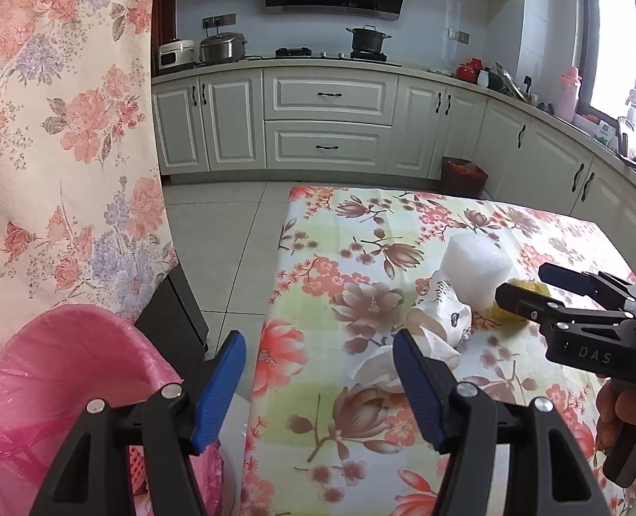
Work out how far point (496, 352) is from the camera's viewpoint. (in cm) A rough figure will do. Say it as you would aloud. twenty-four centimetres
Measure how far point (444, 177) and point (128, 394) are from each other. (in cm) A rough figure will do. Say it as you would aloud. one hundred seventy-four centimetres
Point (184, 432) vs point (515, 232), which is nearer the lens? point (184, 432)
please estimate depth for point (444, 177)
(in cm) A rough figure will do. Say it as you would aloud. one hundred fifty-three centimetres
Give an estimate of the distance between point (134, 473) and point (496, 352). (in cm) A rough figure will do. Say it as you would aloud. thirty-eight centimetres
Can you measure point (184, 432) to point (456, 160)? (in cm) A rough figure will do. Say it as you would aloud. one hundred eighty-three centimetres
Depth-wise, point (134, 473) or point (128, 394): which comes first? point (134, 473)
